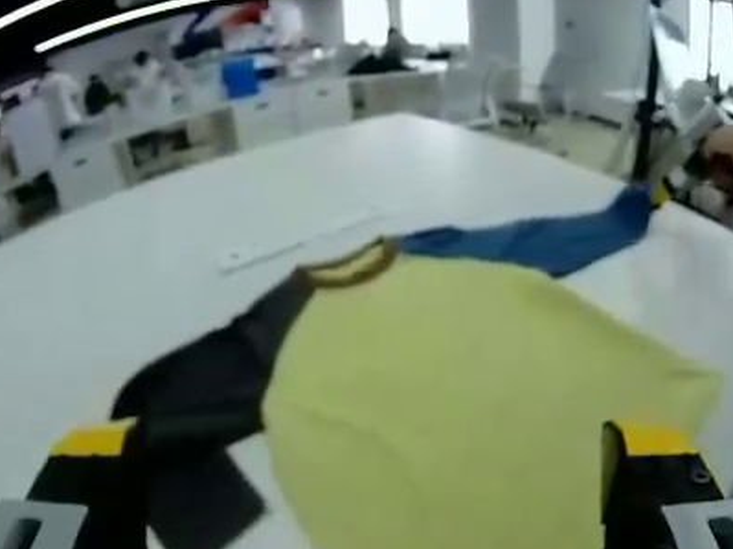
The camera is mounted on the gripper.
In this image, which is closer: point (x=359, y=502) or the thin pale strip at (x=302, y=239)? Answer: Point (x=359, y=502).
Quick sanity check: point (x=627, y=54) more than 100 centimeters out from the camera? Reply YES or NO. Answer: YES.
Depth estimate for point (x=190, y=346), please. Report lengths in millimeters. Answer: 370 millimeters.
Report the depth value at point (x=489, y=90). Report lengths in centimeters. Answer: 243.9 centimeters.
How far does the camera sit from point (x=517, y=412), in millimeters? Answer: 285 millimeters.
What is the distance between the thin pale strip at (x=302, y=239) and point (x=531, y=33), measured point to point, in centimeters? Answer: 439.0 centimeters.
